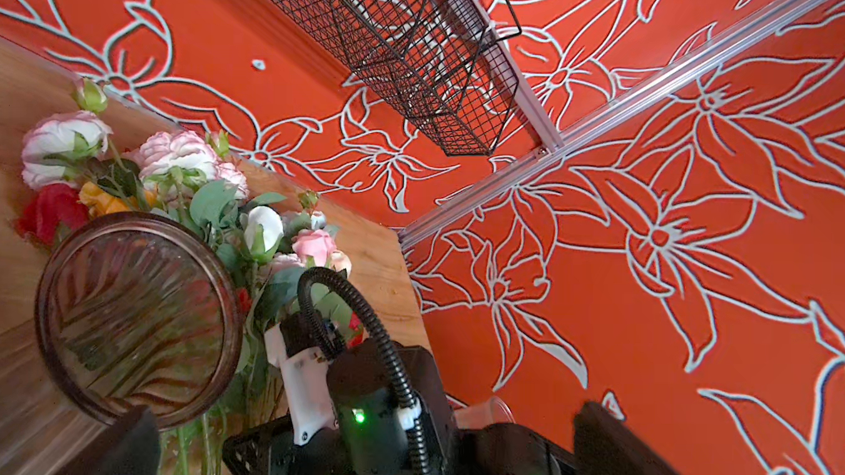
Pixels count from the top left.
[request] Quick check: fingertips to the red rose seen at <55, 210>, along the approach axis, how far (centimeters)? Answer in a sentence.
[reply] Looking down the gripper's axis, the fingertips are behind the red rose seen at <55, 210> by 25.4 cm.
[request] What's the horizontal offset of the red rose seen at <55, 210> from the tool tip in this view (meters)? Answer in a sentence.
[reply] Compared with the fingertips, the red rose seen at <55, 210> sits off to the side by 0.260 m to the left.
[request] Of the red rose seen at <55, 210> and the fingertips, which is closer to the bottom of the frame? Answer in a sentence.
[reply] The fingertips are closer to the bottom edge than the red rose seen at <55, 210>.
